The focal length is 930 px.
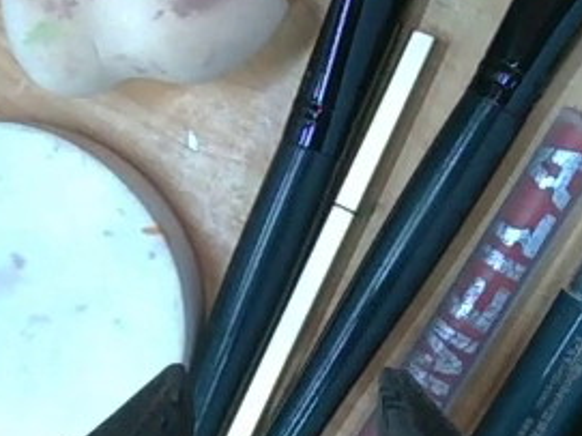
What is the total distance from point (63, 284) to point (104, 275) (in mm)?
10

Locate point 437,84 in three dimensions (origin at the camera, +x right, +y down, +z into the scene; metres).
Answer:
(0.031, -0.028, 0.198)

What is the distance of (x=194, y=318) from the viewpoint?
0.675ft

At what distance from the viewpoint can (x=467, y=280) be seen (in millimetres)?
187

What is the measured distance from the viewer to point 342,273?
0.675 ft

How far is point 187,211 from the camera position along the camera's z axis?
21.2cm

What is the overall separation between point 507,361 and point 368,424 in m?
0.033

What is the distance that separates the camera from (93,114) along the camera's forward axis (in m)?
0.216

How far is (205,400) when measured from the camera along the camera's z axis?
204 mm

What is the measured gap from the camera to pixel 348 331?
0.195m

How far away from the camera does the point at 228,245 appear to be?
0.690ft

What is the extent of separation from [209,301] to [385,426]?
0.100m

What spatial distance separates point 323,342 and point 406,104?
0.054 m

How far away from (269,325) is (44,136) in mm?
65

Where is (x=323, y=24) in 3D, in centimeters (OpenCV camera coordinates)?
(0.7, -4.0, 19.3)

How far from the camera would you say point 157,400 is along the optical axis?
126 millimetres

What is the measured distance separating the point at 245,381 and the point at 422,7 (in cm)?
9.0

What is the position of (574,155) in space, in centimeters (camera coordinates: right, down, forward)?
(5.6, -1.2, 18.0)
